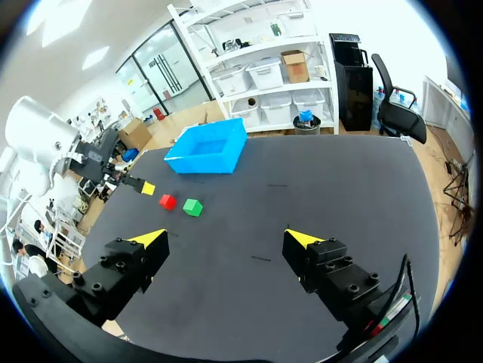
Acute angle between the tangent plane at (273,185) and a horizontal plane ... 0 degrees
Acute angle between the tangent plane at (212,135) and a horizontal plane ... 83 degrees
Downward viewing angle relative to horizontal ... 45 degrees
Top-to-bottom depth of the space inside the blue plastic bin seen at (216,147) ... 69 millimeters
